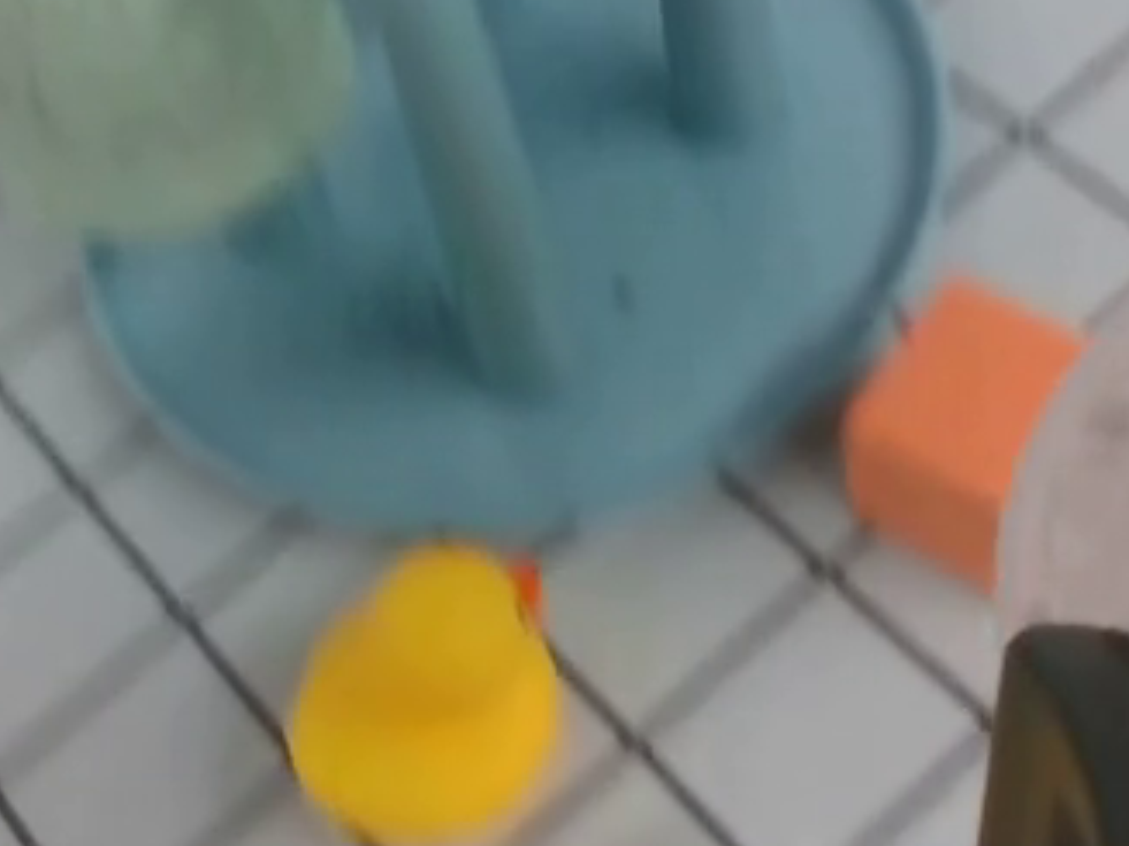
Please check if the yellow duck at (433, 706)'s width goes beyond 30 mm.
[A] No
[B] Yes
[B]
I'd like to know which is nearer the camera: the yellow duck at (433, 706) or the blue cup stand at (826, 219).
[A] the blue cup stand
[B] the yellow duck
[B]
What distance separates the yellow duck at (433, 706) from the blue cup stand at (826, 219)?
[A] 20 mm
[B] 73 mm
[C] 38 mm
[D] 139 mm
[D]
